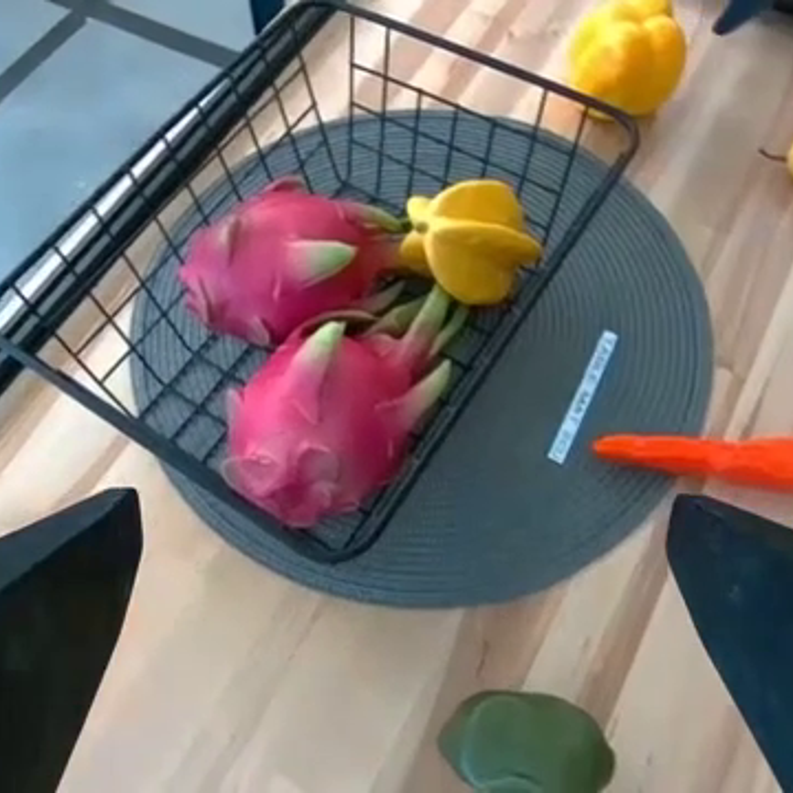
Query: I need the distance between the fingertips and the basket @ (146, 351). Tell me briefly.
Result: 16 in away.
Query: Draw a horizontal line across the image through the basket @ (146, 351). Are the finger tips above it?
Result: No.
